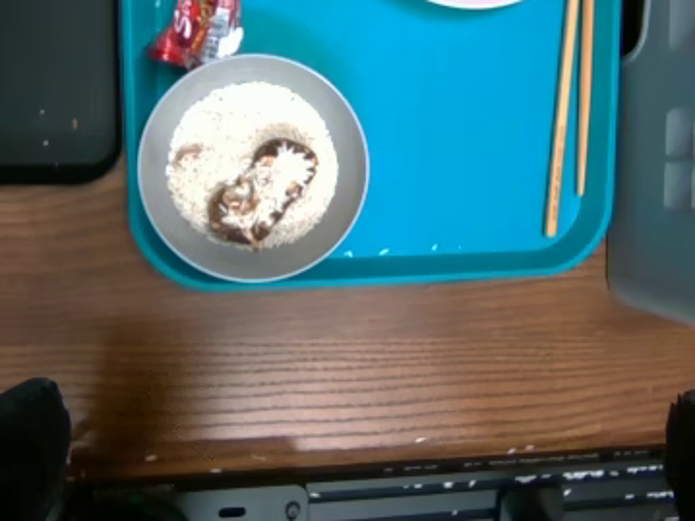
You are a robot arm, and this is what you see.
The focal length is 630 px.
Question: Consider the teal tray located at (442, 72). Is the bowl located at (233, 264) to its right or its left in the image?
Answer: left

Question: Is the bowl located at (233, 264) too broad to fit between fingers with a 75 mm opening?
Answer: yes

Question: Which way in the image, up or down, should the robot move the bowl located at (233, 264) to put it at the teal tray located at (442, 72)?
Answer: up

